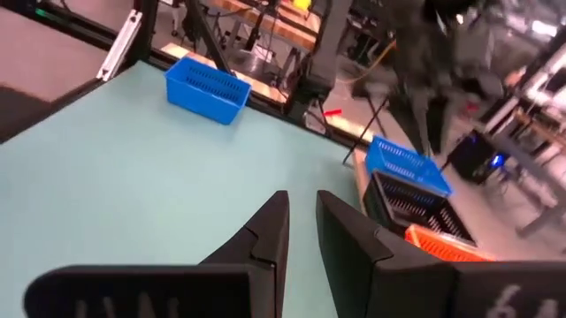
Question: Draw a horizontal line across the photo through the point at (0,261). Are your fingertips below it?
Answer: No

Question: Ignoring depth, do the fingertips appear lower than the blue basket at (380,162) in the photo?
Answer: Yes

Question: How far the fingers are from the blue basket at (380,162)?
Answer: Approximately 17.3 inches

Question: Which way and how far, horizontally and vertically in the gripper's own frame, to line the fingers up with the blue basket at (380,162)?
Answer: 6.5 inches to the right, 5.3 inches down

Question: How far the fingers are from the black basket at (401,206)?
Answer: Approximately 17.1 inches

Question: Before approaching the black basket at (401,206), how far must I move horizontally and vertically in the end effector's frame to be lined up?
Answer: 7.7 inches to the right, 7.7 inches down

